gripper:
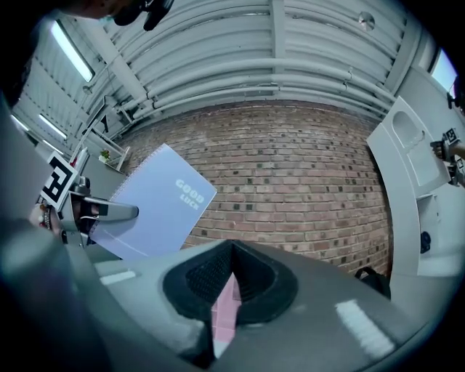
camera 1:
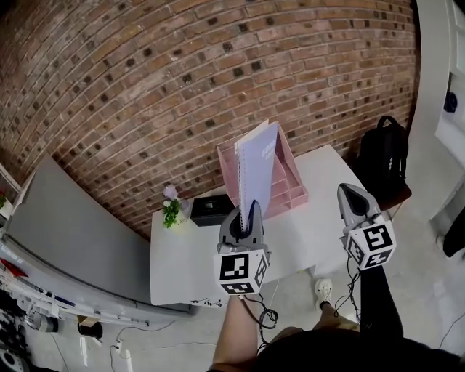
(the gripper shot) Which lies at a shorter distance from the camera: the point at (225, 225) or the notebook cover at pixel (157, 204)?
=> the notebook cover at pixel (157, 204)
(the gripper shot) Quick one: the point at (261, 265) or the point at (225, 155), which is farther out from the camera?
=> the point at (225, 155)
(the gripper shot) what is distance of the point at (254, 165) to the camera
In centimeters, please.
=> 75.4 cm
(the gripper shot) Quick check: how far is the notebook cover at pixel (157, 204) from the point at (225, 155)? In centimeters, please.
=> 68.7 cm
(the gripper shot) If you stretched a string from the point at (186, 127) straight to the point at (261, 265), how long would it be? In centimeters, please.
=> 134.0 cm
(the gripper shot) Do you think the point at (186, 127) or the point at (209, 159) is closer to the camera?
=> the point at (209, 159)
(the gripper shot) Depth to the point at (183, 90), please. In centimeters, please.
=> 93.6 cm
